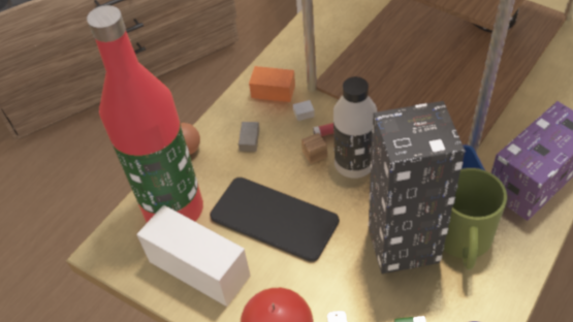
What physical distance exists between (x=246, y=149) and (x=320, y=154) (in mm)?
101

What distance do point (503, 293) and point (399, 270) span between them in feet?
0.40

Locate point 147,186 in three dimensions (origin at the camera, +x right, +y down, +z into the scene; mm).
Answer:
(-155, 29, 758)

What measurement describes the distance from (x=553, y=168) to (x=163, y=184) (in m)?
0.45

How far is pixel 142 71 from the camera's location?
2.215 feet

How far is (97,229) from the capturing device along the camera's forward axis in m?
0.84

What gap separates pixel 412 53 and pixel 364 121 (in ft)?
0.84

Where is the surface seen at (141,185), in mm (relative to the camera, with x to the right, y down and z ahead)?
(-161, 27, 759)

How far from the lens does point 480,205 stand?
0.80 m

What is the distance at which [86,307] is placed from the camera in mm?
1635

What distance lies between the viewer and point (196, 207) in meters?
0.83

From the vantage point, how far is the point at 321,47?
3.358ft

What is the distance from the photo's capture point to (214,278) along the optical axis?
0.72m

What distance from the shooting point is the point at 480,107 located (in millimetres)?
783

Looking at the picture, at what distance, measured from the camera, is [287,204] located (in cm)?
83.5

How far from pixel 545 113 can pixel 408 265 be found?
257mm

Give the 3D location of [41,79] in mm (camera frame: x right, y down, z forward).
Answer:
(-654, -216, 1849)

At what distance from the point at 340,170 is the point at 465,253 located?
198 mm
